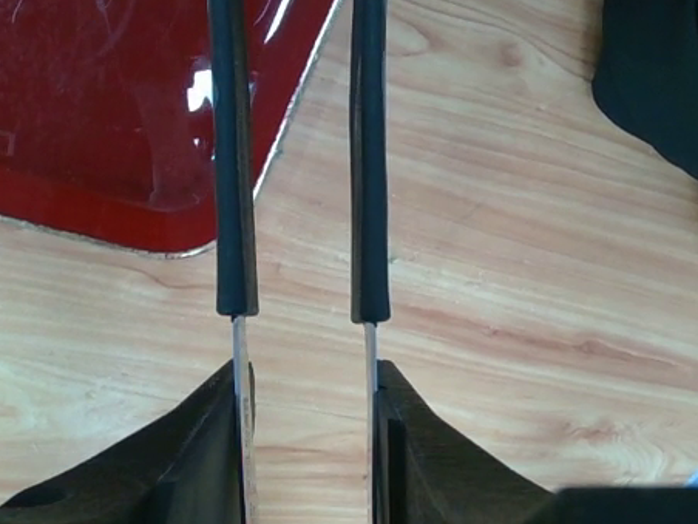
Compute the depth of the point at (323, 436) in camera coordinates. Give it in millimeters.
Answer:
322 millimeters
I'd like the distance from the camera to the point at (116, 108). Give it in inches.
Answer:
8.4 inches
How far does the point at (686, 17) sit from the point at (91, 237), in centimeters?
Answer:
20.6 centimeters
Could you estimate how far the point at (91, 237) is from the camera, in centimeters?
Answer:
23.3 centimeters
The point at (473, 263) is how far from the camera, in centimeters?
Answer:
28.4 centimeters
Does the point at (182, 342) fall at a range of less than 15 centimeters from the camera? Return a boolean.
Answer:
false
